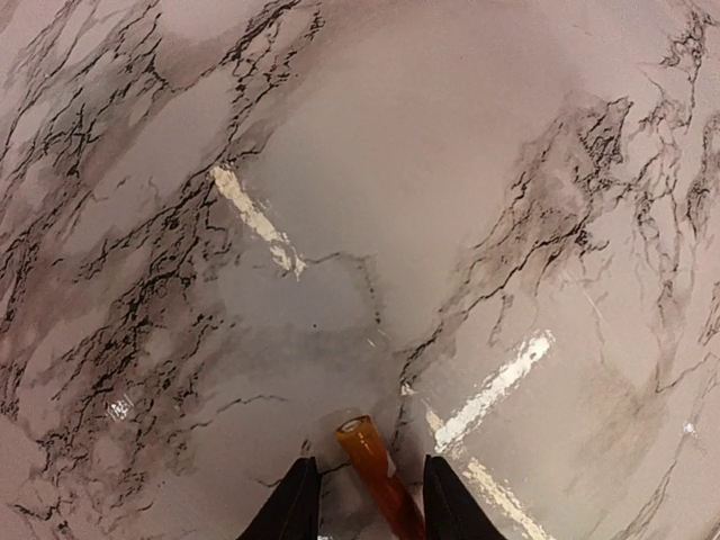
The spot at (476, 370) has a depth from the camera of 10.2 cm.
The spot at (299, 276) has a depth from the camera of 9.9 cm.
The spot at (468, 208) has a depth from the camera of 10.4 cm.
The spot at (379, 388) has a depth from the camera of 9.9 cm.
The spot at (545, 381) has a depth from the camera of 10.4 cm.
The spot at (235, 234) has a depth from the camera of 9.8 cm.
